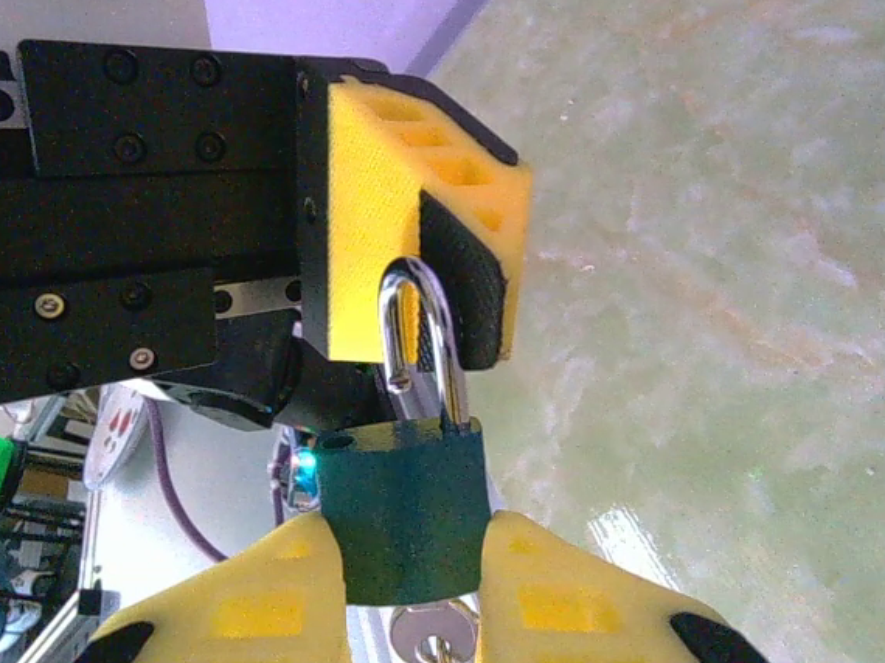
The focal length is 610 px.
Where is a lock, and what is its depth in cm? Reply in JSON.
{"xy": [404, 499], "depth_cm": 8.2}
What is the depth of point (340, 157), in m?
0.115
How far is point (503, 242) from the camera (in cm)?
8.5
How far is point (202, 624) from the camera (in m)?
0.062
